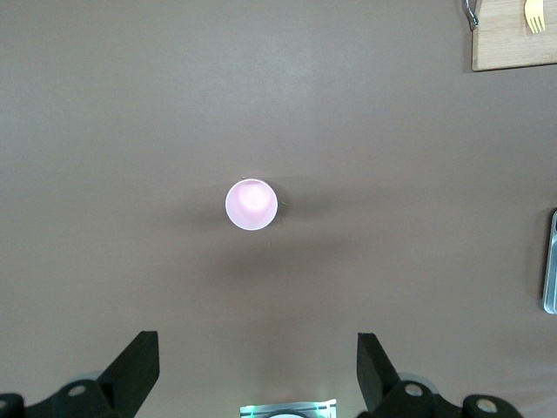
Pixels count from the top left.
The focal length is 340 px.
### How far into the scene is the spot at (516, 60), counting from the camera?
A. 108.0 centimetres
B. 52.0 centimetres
B.

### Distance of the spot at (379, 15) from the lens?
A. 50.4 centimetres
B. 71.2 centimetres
A.

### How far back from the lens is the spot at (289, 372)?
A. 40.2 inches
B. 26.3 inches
B.

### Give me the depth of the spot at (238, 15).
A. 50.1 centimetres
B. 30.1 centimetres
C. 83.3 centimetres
A.

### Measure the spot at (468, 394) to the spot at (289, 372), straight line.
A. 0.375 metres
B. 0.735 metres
A.

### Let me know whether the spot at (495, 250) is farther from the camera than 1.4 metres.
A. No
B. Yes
A.

